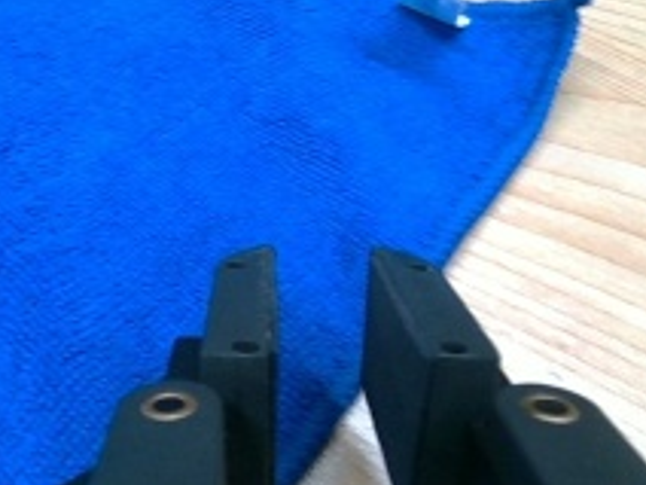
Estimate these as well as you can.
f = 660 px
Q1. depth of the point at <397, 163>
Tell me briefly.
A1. The depth at the point at <397, 163> is 152 mm.

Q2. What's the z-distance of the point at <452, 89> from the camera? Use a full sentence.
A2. The distance from the camera to the point at <452, 89> is 177 mm.

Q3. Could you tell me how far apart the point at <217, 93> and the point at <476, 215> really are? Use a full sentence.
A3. Measured point to point, the point at <217, 93> and the point at <476, 215> are 70 mm apart.

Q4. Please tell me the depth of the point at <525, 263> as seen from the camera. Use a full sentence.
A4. Judging by eye, the point at <525, 263> is 148 mm from the camera.

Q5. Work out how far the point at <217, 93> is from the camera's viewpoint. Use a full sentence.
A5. The z-distance from the camera to the point at <217, 93> is 167 mm.

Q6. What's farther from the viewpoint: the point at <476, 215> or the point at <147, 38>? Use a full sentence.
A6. Of the point at <476, 215> and the point at <147, 38>, the one with the larger depth is the point at <147, 38>.

